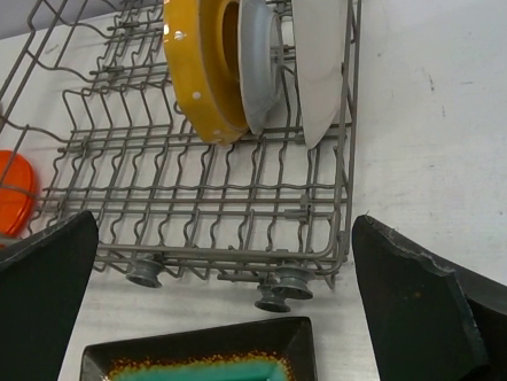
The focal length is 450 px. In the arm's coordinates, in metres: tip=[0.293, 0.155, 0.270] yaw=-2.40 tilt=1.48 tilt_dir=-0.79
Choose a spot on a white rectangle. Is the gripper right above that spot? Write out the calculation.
White rectangle: pixel (320, 9)
Where the gripper would land: (351, 369)
Offset right in the picture ≈ 0.033 m (measured in the arm's xy plane; from this camera angle, the point appears left of the landing spot)
Offset up in the picture ≈ 0.207 m
Picture right, in the arm's axes = (cos(yaw), sin(yaw)) = (cos(-2.40), sin(-2.40)) = (-0.737, -0.675)
Picture up, in the arm's axes = (-sin(yaw), cos(yaw)) = (0.675, -0.737)
Move = offset right · picture right + offset up · picture up = 0.033 · (-0.737, -0.675) + 0.207 · (0.675, -0.737) = (0.115, -0.175) m
New position = tip + move = (0.293, 0.155) + (0.115, -0.175) = (0.408, -0.020) m
Length of the move = √(0.115² + (-0.175)²) = 0.209 m
Lined up (within 0.02 m)? 0.209 ≥ 0.02, so no
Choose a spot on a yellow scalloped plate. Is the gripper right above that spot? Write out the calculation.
Yellow scalloped plate: pixel (202, 38)
Where the gripper would land: (351, 369)
Offset right in the picture ≈ -0.062 m
Offset up in the picture ≈ 0.218 m
Picture right, in the arm's axes = (cos(yaw), sin(yaw)) = (cos(-2.40), sin(-2.40)) = (-0.737, -0.675)
Picture up, in the arm's axes = (-sin(yaw), cos(yaw)) = (0.675, -0.737)
Move = offset right · picture right + offset up · picture up = -0.062 · (-0.737, -0.675) + 0.218 · (0.675, -0.737) = (0.193, -0.119) m
New position = tip + move = (0.293, 0.155) + (0.193, -0.119) = (0.486, 0.036) m
Length of the move = √(0.193² + (-0.119)²) = 0.227 m
Lined up (within 0.02 m)? 0.227 ≥ 0.02, so no
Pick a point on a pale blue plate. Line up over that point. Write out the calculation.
Pale blue plate: pixel (259, 49)
Where the gripper would land: (351, 369)
Offset right in the picture ≈ -0.029 m
Offset up in the picture ≈ 0.238 m
Picture right, in the arm's axes = (cos(yaw), sin(yaw)) = (cos(-2.40), sin(-2.40)) = (-0.737, -0.675)
Picture up, in the arm's axes = (-sin(yaw), cos(yaw)) = (0.675, -0.737)
Move = offset right · picture right + offset up · picture up = -0.029 · (-0.737, -0.675) + 0.238 · (0.675, -0.737) = (0.182, -0.156) m
New position = tip + move = (0.293, 0.155) + (0.182, -0.156) = (0.475, -0.001) m
Length of the move = √(0.182² + (-0.156)²) = 0.240 m
Already lined up (within 0.02 m)? 0.240 ≥ 0.02, so no
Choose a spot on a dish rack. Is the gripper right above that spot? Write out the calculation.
Dish rack: pixel (208, 181)
Where the gripper would land: (351, 369)
Offset right in the picture ≈ -0.125 m
Offset up in the picture ≈ 0.191 m
Picture right, in the arm's axes = (cos(yaw), sin(yaw)) = (cos(-2.40), sin(-2.40)) = (-0.737, -0.675)
Picture up, in the arm's axes = (-sin(yaw), cos(yaw)) = (0.675, -0.737)
Move = offset right · picture right + offset up · picture up = -0.125 · (-0.737, -0.675) + 0.191 · (0.675, -0.737) = (0.221, -0.056) m
New position = tip + move = (0.293, 0.155) + (0.221, -0.056) = (0.514, 0.099) m
Length of the move = √(0.221² + (-0.056)²) = 0.228 m
Lined up (within 0.02 m)? 0.228 ≥ 0.02, so no
